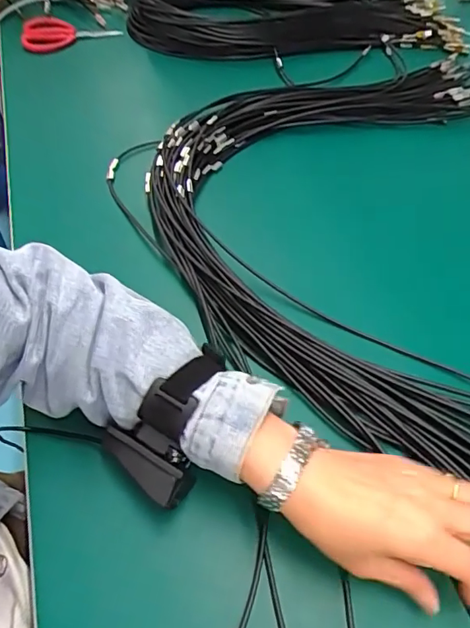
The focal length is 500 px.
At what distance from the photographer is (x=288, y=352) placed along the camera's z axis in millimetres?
428

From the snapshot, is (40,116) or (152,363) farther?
(40,116)

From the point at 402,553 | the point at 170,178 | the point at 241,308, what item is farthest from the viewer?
the point at 170,178

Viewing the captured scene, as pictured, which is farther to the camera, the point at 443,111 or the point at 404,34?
the point at 404,34

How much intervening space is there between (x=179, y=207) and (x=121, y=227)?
14.21 inches

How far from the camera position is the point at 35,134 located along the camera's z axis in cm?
81.1

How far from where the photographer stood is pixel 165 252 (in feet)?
1.606

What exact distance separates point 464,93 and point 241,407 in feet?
1.936

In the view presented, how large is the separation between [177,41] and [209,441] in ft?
2.081

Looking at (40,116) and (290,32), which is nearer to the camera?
(290,32)

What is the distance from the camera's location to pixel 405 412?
396 millimetres

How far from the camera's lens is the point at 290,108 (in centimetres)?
62.8

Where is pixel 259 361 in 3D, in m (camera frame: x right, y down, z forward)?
(0.022, 0.042, 0.442)

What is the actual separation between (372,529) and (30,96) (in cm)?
79.8

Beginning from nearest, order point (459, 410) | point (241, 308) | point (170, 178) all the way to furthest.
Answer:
point (459, 410) < point (241, 308) < point (170, 178)

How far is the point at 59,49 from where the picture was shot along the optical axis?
0.760 metres

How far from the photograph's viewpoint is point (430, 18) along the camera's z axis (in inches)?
29.87

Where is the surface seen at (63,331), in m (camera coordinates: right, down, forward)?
(-0.117, 0.012, 0.343)

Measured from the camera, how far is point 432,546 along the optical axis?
0.919 feet

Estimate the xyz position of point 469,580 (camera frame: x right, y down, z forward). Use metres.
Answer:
(0.134, 0.152, 0.287)

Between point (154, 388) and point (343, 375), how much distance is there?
163 millimetres

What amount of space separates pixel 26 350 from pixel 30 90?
2.044 ft

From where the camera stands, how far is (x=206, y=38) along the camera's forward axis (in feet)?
2.356
